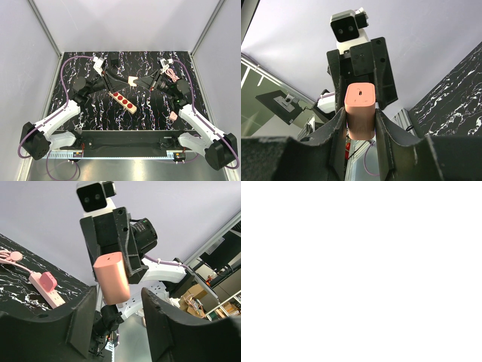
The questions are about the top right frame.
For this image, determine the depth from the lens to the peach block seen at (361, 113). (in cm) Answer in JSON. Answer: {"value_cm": 12.7}
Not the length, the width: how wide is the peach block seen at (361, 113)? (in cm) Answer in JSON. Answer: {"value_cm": 2.5}
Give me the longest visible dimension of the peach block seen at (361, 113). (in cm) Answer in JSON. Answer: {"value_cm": 5.7}
